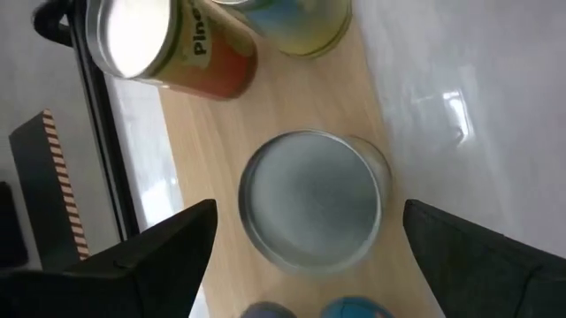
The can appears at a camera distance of five inches.
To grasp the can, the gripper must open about three inches.
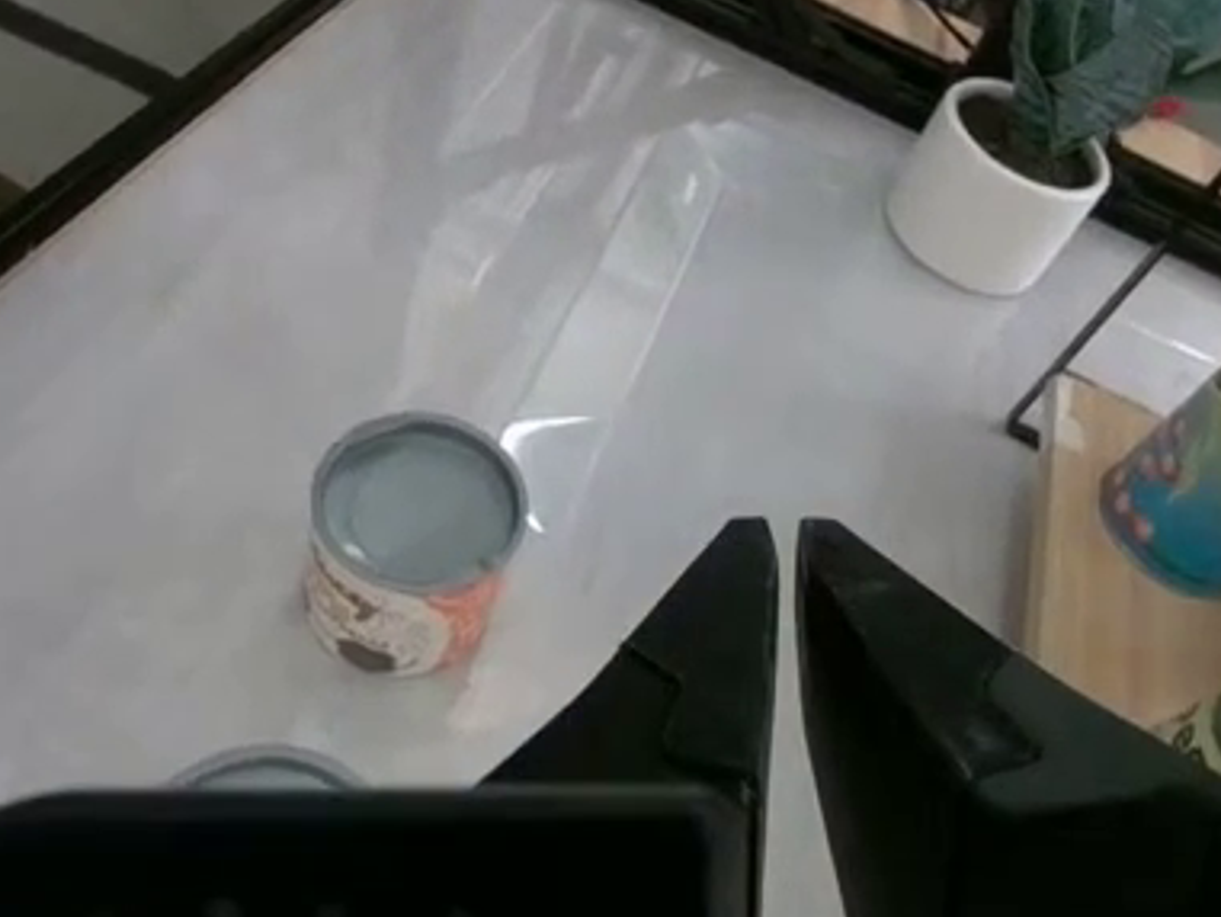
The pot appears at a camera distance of twenty inches.
